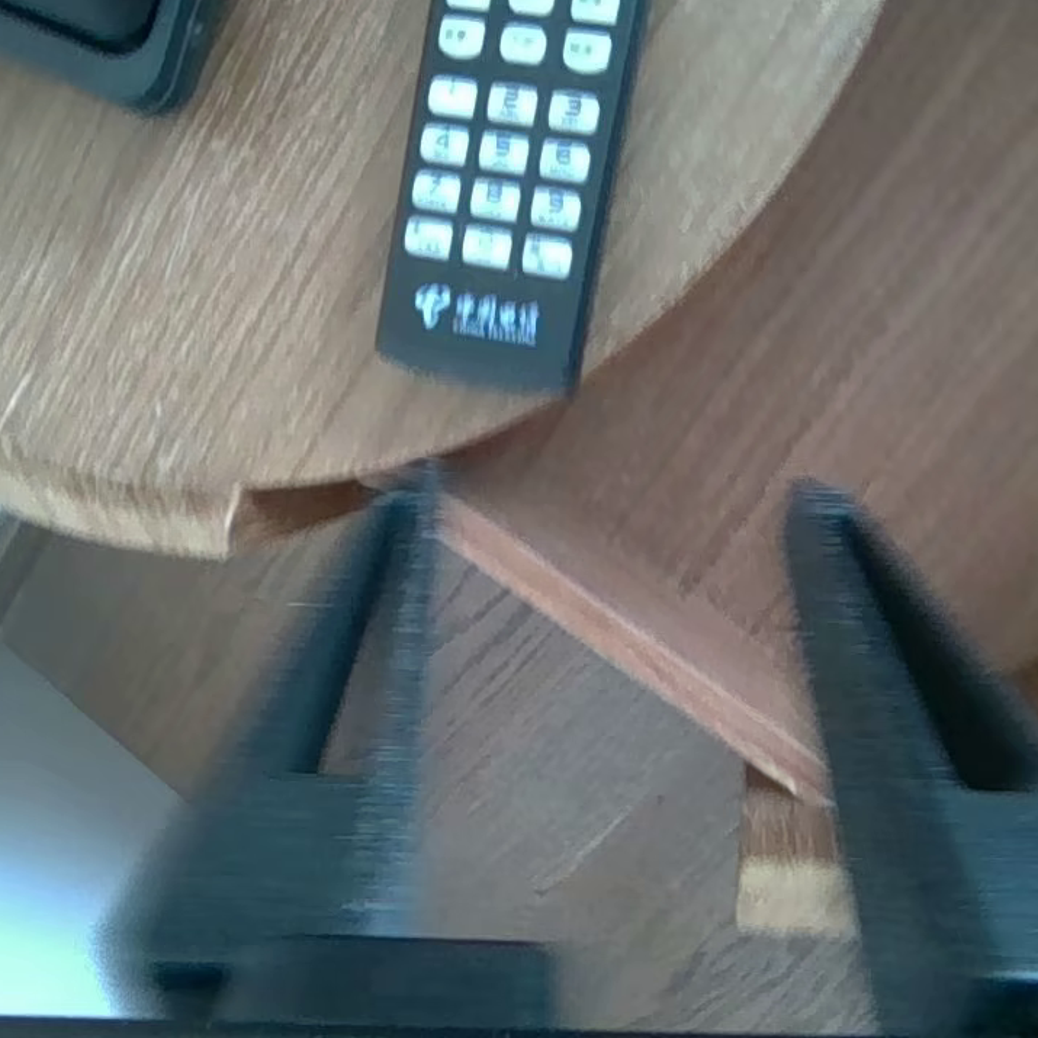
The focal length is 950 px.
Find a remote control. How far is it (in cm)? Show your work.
Position in the image: (527, 55)
Endpoints: (407, 161), (608, 197)
Apparent size = sqrt((608 - 407)^2 + (197 - 161)^2) = 204 px
Physical size ≈ 5.1 cm
Distance from the camera = focal length * physical size / apparent size = 950 * 5.1 / 204 = 23.8 cm
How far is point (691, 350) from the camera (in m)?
0.328
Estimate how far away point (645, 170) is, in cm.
23.6
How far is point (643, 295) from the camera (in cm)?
24.0
